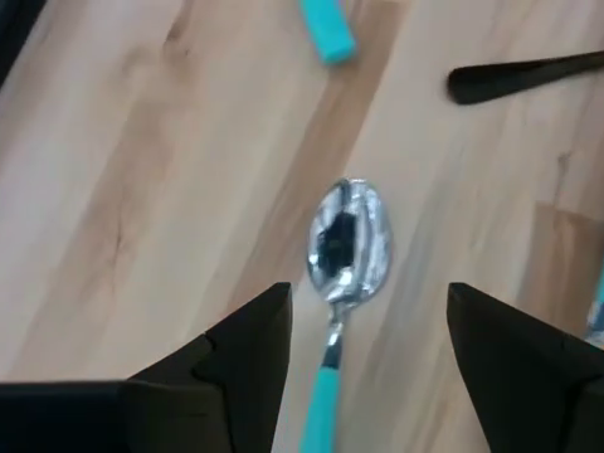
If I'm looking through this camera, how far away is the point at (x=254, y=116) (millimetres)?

About 221mm.

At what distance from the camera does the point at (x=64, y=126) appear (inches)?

About 9.8in.

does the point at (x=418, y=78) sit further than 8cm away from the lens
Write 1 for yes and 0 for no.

1

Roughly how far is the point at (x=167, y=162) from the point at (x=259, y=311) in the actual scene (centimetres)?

About 16.3cm.

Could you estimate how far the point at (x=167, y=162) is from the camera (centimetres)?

About 22.7cm.

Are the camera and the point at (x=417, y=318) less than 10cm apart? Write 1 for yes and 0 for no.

0

